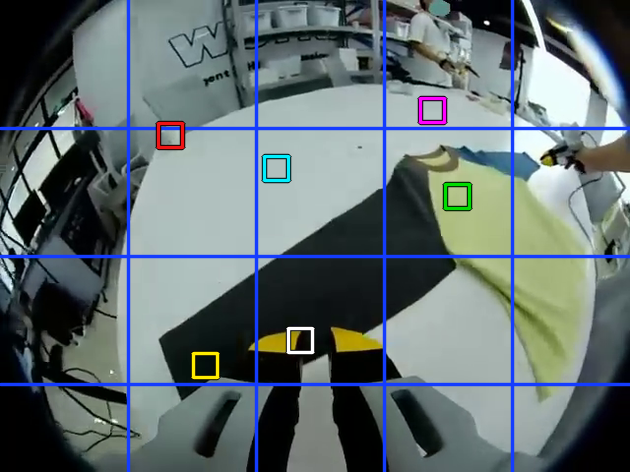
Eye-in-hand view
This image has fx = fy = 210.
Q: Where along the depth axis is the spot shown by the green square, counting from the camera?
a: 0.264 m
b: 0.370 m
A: a
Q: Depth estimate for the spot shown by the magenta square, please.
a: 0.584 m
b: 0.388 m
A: a
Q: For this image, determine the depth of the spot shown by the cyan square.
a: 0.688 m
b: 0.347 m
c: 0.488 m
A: b
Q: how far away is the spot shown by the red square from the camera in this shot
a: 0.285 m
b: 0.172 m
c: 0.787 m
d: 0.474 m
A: d
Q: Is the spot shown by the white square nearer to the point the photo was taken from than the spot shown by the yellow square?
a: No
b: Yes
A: b
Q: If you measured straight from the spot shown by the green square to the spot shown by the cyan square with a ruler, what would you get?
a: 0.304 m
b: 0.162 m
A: a
